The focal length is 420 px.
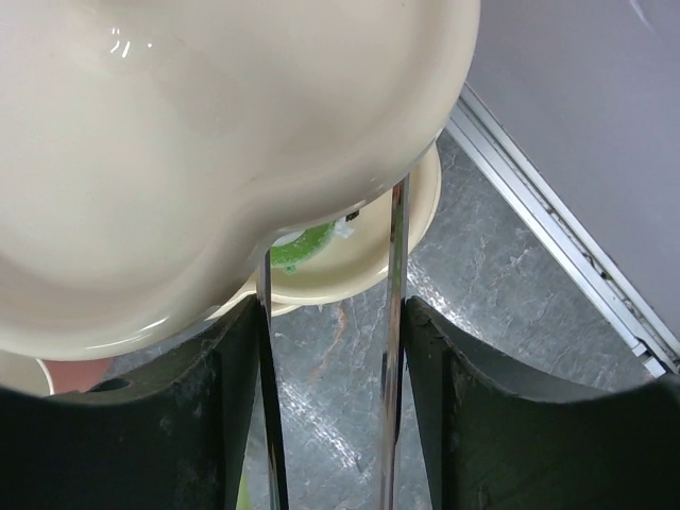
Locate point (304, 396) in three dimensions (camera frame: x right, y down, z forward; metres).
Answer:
(-0.032, 0.132, 0.391)

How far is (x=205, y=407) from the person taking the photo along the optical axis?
8.4 centimetres

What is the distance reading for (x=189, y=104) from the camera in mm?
118

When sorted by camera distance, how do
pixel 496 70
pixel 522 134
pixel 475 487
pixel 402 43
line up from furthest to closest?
pixel 522 134
pixel 496 70
pixel 402 43
pixel 475 487

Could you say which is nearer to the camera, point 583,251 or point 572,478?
point 572,478

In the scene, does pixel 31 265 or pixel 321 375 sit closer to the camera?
pixel 31 265

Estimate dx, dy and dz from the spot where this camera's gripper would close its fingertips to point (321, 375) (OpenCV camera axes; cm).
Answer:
(-1.4, 9.3, 23.8)

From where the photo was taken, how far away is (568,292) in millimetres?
371

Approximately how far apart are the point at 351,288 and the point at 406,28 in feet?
0.453

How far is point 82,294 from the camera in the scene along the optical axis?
0.114 m

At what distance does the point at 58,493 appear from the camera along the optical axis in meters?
0.046

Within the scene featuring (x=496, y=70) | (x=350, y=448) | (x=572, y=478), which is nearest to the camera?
(x=572, y=478)

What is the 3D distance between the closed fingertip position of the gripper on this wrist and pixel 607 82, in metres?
0.213

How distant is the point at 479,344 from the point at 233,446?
6.7cm

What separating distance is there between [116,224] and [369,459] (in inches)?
14.08

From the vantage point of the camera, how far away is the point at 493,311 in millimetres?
375

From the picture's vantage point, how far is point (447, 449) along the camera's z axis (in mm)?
94

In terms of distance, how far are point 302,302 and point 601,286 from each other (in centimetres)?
29.5

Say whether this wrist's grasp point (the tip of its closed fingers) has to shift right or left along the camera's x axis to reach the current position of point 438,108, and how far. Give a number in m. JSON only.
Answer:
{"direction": "right", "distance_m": 0.027}

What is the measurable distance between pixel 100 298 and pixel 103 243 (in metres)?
0.015

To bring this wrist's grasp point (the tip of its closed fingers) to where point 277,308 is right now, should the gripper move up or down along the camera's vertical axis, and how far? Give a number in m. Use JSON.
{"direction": "down", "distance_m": 0.028}

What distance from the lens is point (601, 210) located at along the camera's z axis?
35.1 cm

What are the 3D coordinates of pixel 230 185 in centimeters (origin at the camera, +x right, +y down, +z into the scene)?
(-3.0, -2.0, 11.5)

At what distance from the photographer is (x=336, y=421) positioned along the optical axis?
39.2cm

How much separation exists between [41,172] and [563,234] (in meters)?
0.377

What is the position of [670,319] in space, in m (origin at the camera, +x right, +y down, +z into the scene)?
(0.303, 0.057, 0.375)
